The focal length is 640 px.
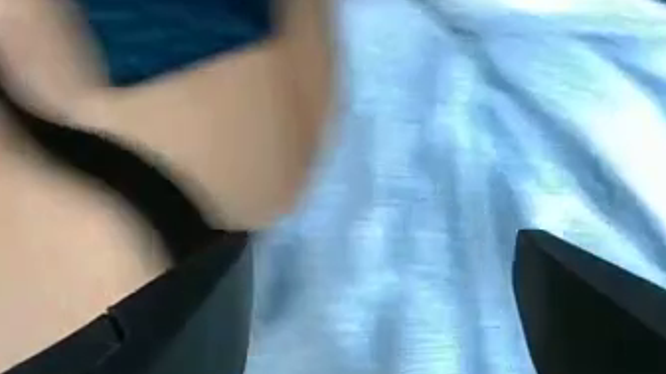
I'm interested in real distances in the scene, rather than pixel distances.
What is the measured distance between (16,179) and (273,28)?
0.116 m

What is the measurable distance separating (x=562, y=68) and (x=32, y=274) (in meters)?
0.186

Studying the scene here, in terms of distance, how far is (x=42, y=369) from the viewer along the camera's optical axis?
0.065 m

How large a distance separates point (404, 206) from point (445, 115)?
0.035 meters

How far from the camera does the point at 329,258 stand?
0.658 feet

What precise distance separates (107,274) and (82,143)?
0.159ft

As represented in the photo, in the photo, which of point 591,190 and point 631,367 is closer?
point 631,367

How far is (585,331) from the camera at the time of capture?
8.3cm

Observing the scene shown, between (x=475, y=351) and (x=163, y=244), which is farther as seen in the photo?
(x=163, y=244)

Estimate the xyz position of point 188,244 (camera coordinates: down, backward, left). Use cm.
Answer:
(2.0, -23.0, 5.1)

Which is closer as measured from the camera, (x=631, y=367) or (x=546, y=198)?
(x=631, y=367)

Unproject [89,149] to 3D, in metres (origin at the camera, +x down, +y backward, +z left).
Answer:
(-0.014, -0.231, 0.087)

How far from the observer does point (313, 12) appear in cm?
28.0

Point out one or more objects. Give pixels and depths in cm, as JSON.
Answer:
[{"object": "pale blue-white shirt", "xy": [500, 99], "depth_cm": 21.2}]

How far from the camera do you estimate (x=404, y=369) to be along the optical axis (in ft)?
0.562

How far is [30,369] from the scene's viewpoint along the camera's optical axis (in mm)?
65

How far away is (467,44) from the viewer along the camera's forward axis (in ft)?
0.740

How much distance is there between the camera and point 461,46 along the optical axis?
0.226 meters
